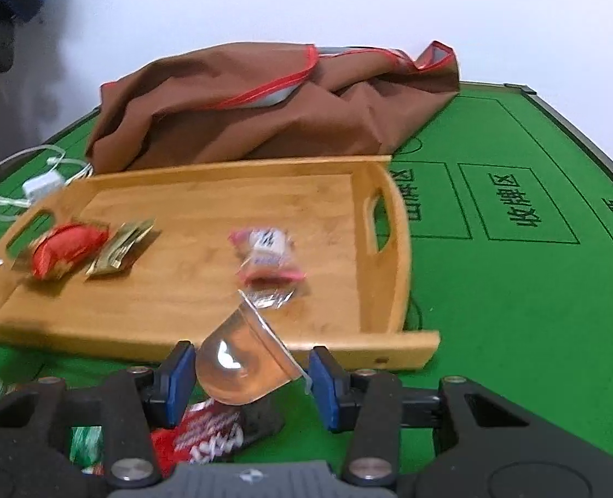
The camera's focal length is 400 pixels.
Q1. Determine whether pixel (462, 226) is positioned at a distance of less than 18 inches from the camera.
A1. yep

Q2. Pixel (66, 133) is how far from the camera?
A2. around 0.738 meters

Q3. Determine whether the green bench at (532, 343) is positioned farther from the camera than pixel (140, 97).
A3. nope

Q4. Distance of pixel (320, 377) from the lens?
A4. around 0.112 meters

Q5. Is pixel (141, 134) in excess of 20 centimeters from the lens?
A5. yep

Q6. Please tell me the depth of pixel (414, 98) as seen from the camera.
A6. around 0.577 meters

